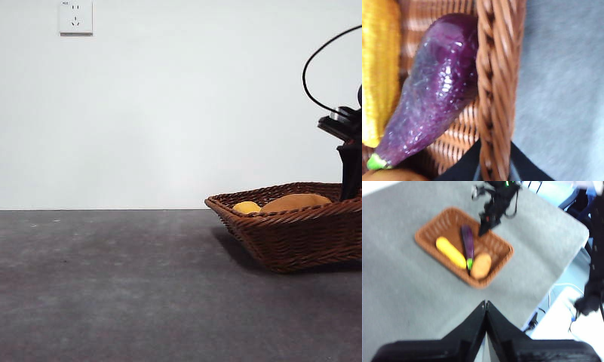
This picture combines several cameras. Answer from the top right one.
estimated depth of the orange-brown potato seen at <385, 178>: 0.18 metres
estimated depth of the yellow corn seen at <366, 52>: 0.17 metres
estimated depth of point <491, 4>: 0.09 metres
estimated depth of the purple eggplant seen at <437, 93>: 0.12 metres
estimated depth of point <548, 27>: 0.16 metres
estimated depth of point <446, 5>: 0.16 metres
